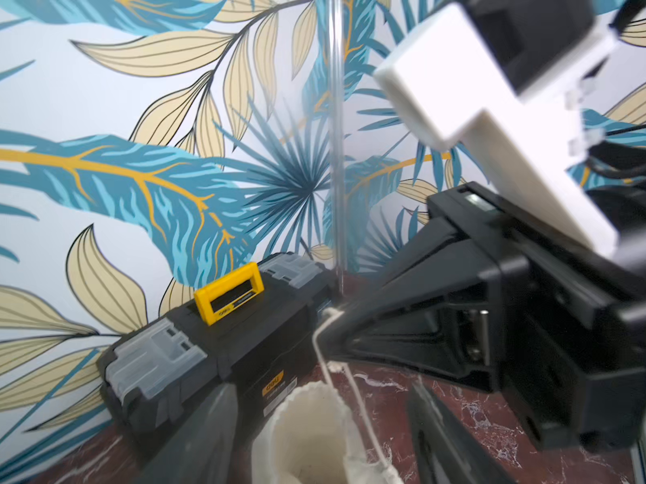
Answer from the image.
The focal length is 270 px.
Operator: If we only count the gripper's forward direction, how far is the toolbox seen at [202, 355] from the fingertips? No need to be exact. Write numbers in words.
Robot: twenty-two centimetres
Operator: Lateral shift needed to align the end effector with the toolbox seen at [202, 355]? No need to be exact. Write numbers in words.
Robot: left: seventeen centimetres
